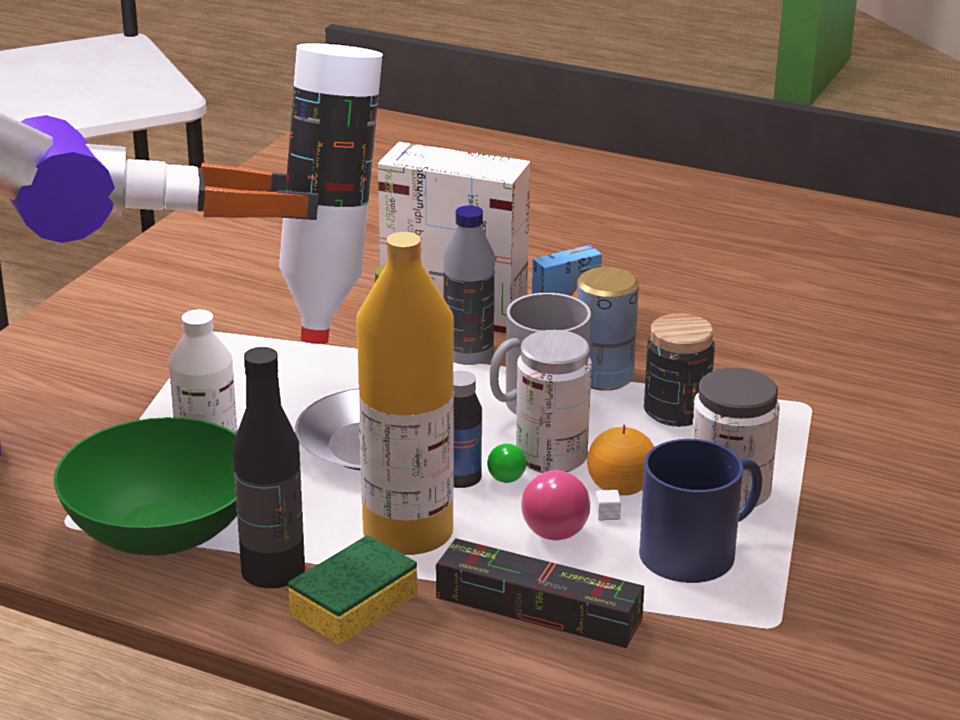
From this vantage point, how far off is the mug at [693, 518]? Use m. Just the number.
1.70
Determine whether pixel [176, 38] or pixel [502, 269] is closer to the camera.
pixel [502, 269]
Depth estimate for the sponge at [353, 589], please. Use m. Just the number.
1.66
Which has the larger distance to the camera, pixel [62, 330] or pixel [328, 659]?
pixel [62, 330]
